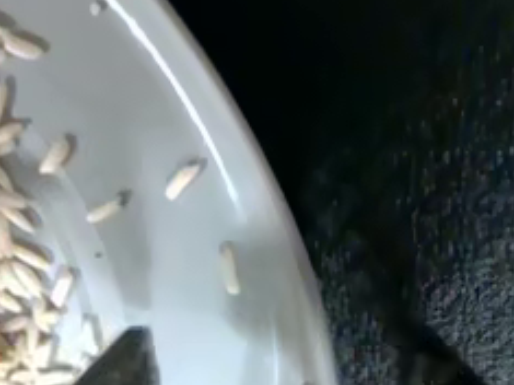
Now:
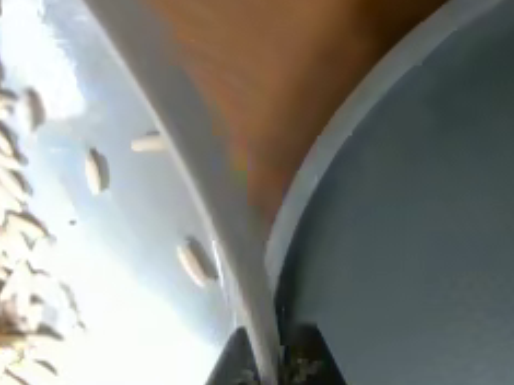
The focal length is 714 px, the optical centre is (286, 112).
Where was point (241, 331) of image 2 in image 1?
on the gripper
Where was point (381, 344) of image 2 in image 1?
out of view
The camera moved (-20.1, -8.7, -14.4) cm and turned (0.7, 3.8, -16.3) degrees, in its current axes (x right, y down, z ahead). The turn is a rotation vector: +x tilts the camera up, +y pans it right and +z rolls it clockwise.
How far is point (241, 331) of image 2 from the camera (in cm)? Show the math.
Match in image 1: it moves with the camera, so can't triangulate
Depth by eye ~ 8.8 cm
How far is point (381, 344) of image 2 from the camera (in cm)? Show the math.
Match in image 1: out of view, so can't triangulate
Depth by eye ~ 27.3 cm
